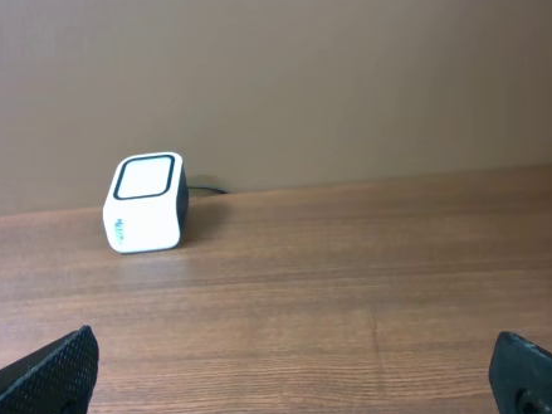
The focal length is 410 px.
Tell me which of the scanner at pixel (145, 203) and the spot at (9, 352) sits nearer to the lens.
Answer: the spot at (9, 352)
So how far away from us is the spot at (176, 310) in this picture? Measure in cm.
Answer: 40.4 centimetres
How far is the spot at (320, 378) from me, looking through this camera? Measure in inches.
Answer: 12.2 inches
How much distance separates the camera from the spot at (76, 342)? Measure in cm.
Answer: 8.8 centimetres
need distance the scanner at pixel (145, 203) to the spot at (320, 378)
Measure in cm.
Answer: 29.6 centimetres
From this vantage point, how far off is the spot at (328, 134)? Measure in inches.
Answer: 23.6 inches
